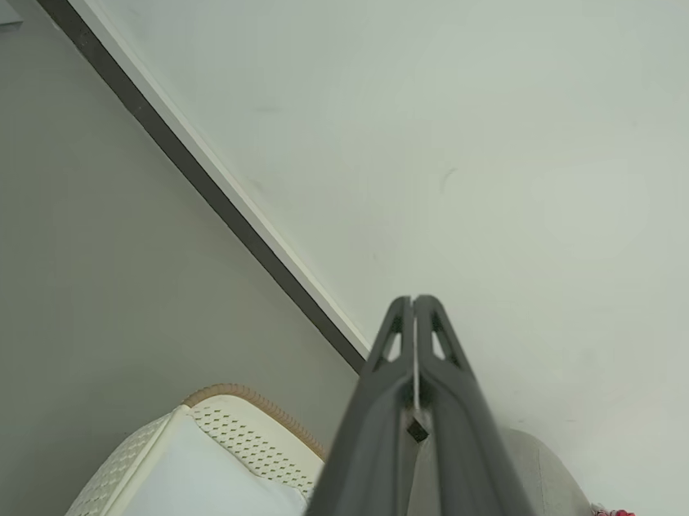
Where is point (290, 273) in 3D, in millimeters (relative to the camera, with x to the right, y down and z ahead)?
(-94, 28, 747)

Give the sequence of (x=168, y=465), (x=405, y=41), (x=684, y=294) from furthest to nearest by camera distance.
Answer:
1. (x=684, y=294)
2. (x=405, y=41)
3. (x=168, y=465)

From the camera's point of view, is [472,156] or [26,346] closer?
[26,346]

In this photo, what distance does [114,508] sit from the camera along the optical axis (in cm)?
29.8

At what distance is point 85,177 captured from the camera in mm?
571

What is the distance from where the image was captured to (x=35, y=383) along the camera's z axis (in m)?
0.44

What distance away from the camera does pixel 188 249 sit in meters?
0.65

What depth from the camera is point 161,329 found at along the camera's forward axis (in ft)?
1.86

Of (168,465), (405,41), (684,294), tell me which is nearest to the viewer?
(168,465)

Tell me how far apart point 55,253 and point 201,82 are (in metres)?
0.30

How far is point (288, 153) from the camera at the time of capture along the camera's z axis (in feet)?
2.06

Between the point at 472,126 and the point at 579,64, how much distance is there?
144 millimetres

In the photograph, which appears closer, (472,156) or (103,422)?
(103,422)

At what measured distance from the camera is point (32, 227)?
50.1cm

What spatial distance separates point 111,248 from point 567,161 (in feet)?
2.01

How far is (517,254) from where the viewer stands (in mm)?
598

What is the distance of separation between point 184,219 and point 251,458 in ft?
1.23

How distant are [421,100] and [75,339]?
50.5cm

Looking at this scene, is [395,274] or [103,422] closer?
[103,422]

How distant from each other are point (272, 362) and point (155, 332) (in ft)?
0.65

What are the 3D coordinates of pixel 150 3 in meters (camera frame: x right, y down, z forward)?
(-0.253, -0.337, 0.571)

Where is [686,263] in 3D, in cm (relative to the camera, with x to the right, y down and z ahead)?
(50.9, 0.6, 51.9)

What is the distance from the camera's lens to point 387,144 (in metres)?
0.57
